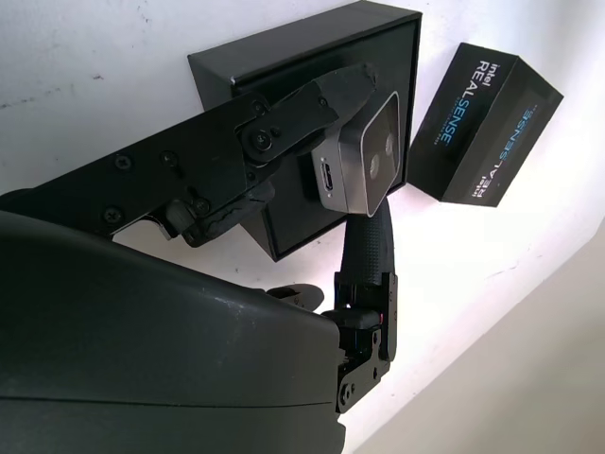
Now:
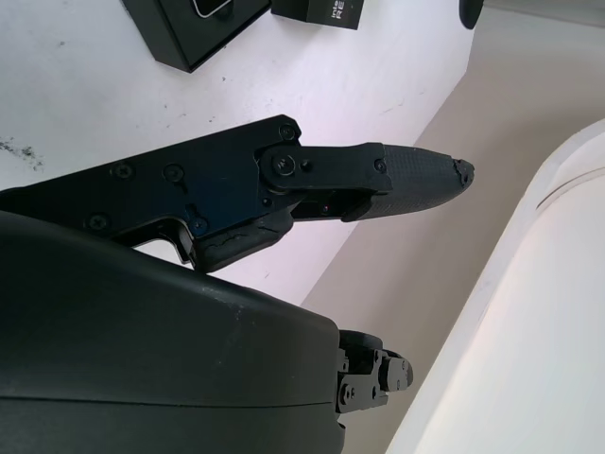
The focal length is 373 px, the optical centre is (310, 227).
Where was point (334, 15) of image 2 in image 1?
[475, 194]
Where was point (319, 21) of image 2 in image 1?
[455, 200]
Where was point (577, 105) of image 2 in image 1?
out of view
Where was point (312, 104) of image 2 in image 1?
[415, 270]
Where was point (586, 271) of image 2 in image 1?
out of view
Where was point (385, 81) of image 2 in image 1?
[503, 246]
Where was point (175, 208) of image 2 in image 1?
on the gripper
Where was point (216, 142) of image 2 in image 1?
on the gripper
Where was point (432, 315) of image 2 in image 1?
out of view
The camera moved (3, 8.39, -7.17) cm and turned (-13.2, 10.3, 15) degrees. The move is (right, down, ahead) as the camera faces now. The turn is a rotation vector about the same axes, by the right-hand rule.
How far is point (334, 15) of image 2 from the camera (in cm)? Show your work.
Same point in image 1: (475, 194)
Lens distortion: small
Corrected for the turn = (475, 194) rotated by (13.2, -10.3, -15) degrees = (383, 75)
Parallax in y = 75 − 15 = 60 px
Pixels from centre = 75 − 227 = -152 px
Depth = (focal length × move down − pixels from centre × move ahead) ÷ parallax = (373 × 8.39 − (-152) × (-7.17)) ÷ 60 = (3129.47 − 1089.84) ÷ 60 = 2039.63 ÷ 60 = 34.0 cm
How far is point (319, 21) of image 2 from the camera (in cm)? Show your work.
Same point in image 1: (455, 200)
Lens distortion: small
Corrected for the turn = (455, 200) rotated by (13.2, -10.3, -15) degrees = (365, 86)
Parallax in y = 86 − 21 = 65 px
Pixels from centre = 86 − 227 = -141 px
Depth = (focal length × move down − pixels from centre × move ahead) ÷ parallax = (373 × 8.39 − (-141) × (-7.17)) ÷ 65 = (3129.47 − 1010.97) ÷ 65 = 2118.5 ÷ 65 = 32.6 cm
